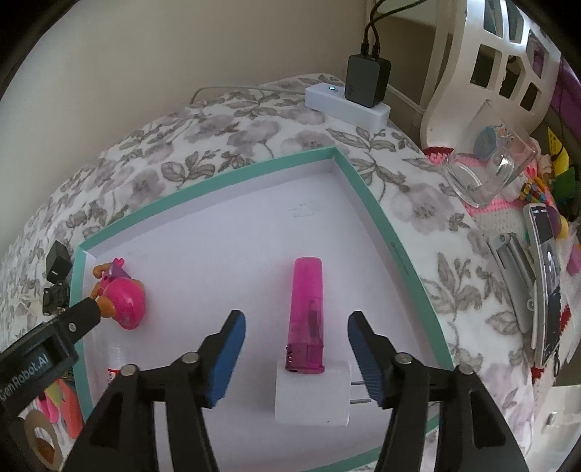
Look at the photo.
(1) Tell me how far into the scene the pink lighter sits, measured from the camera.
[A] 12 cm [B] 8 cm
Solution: [A]
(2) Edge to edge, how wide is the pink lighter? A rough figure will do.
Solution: 2 cm
